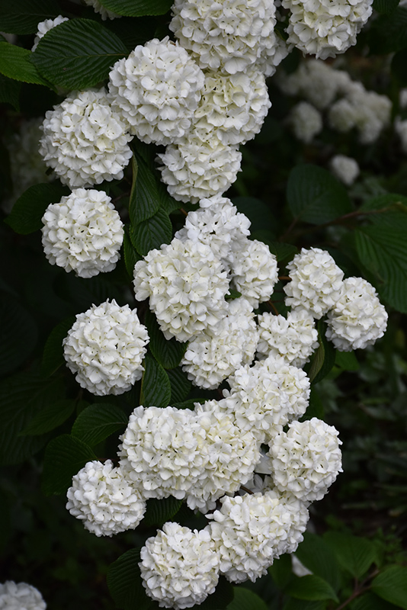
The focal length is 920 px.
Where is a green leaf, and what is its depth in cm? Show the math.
Location: (78, 53)
Edges: (33, 62), (124, 45)
Apparent size = sqrt((124 - 33)^2 + (62 - 45)^2) = 93 px
Real size ≈ 6.6 cm
Depth = focal length * real size / apparent size = 920 * 6.6 / 93 = 65.3 cm
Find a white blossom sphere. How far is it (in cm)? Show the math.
Location: (157, 91)
Edges: (156, 38), (156, 142)
Apparent size = 142 - 38 = 104 px
Real size ≈ 7.4 cm
Depth = focal length * real size / apparent size = 920 * 7.4 / 104 = 65.5 cm
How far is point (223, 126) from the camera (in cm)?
68.5
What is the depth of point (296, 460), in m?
0.660
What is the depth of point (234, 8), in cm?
64.5
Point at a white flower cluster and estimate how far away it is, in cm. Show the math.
Location: (106, 348)
Edges: (100, 395), (113, 300)
Apparent size = sqrt((113 - 100)^2 + (395 - 300)^2) = 96 px
Real size ≈ 6.8 cm
Depth = focal length * real size / apparent size = 920 * 6.8 / 96 = 65.2 cm
